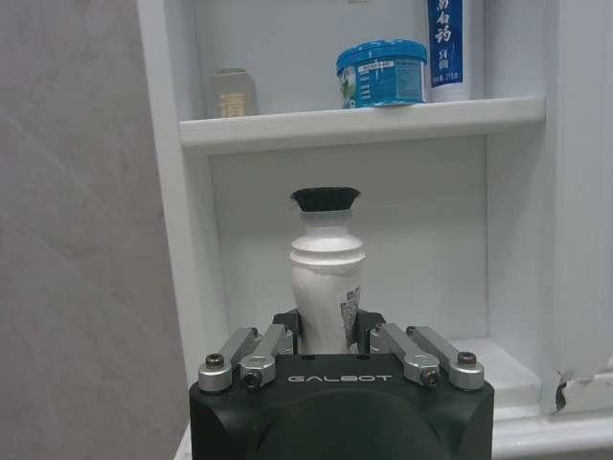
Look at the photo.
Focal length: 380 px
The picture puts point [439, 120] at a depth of 264 mm.
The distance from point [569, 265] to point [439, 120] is 140 mm.
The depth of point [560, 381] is 278 mm.
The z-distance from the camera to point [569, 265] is 267 mm.
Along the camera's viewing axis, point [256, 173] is 358 mm out.
